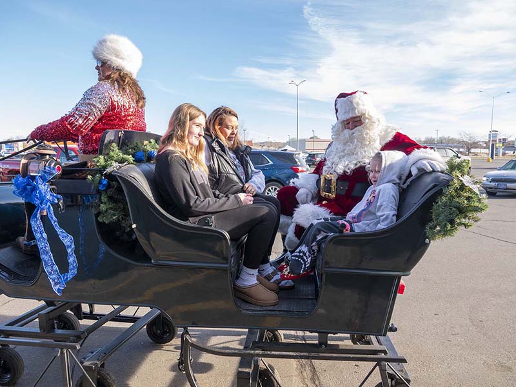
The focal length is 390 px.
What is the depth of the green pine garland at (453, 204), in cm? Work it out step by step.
Edge pixels: (464, 159), (437, 240)
True size: about 38.5 cm
Apparent size = sqrt((464 - 437)^2 + (240 - 159)^2) = 85 px
Depth = focal length * true size / apparent size = 390 * 38.5 / 85 = 176.6 cm
